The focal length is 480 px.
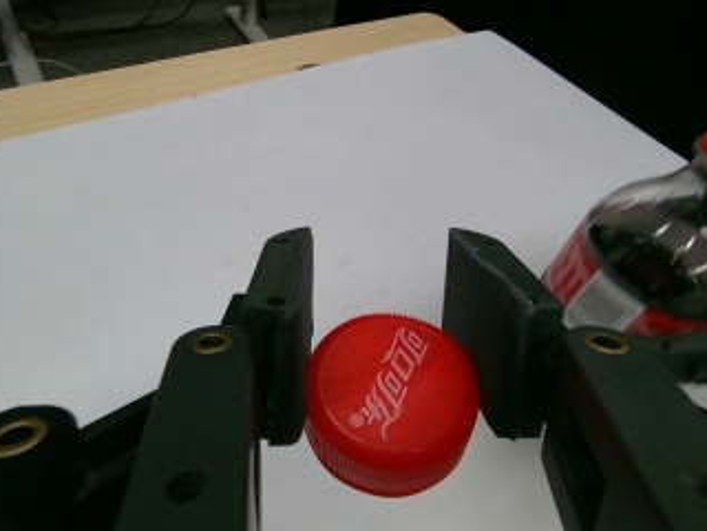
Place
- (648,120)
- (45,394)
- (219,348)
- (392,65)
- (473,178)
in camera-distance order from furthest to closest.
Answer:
(648,120) > (392,65) > (473,178) > (45,394) > (219,348)

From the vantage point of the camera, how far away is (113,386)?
251 mm

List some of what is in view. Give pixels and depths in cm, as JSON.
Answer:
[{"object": "cap", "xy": [392, 401], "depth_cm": 8.4}, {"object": "bottle", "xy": [674, 251], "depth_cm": 16.9}]

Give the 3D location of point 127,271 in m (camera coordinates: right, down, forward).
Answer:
(-0.140, 0.003, 0.294)

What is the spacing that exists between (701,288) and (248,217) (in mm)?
262

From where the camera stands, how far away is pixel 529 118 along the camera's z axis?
1.576 feet

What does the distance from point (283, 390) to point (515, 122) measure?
45.4 cm

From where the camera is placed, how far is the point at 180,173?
0.350m

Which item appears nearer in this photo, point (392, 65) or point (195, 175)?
point (195, 175)

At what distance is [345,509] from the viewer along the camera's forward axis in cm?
23.5

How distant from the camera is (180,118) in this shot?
387 mm

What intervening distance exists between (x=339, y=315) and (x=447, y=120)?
0.245 m

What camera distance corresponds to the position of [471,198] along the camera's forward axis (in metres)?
0.392

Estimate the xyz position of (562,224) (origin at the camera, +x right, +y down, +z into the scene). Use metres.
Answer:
(0.169, -0.033, 0.391)

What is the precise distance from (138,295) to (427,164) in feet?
0.820

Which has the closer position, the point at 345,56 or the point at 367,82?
the point at 367,82

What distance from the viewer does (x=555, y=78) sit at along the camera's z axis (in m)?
0.539

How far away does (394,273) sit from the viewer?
33.0 cm
